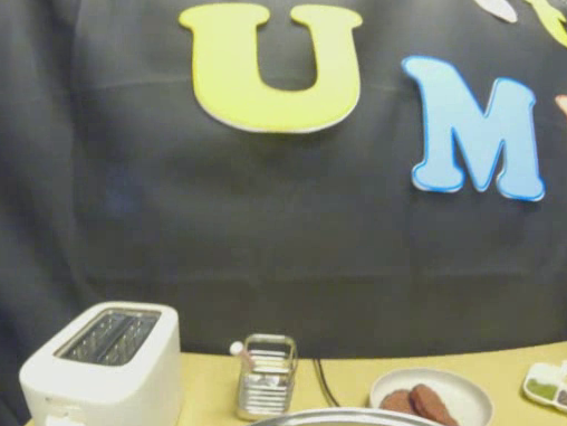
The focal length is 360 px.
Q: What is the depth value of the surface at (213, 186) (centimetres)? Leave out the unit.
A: 63.4
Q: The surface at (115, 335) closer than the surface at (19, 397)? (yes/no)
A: Yes
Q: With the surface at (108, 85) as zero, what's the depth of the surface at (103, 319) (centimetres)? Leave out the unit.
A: -19.2
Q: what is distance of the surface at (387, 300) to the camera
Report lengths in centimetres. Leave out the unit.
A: 69.0
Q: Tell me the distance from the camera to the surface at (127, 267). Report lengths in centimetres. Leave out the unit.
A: 62.2
